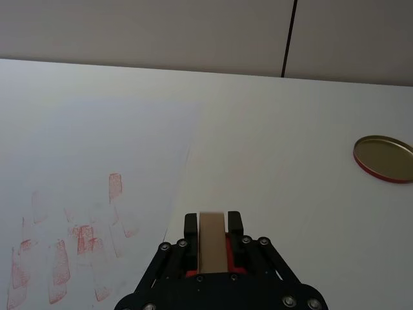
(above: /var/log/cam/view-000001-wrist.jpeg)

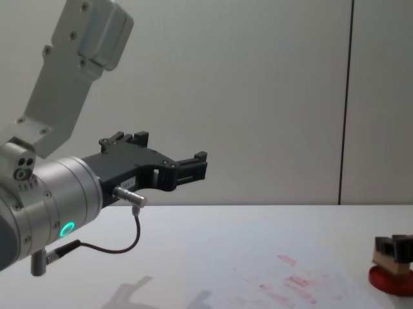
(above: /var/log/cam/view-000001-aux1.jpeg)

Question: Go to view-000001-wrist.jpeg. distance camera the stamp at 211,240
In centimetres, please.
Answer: Roughly 15.5 centimetres from the viewpoint.

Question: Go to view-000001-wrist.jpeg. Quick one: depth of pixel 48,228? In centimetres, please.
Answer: 23.4 centimetres or so.

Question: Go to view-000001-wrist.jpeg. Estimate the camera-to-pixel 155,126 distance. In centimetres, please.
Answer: About 33.1 centimetres.

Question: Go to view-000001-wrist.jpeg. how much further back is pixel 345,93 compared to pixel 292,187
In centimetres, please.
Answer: 10.5 centimetres farther.

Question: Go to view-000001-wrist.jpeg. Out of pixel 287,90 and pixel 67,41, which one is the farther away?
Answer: Pixel 67,41 is farther.

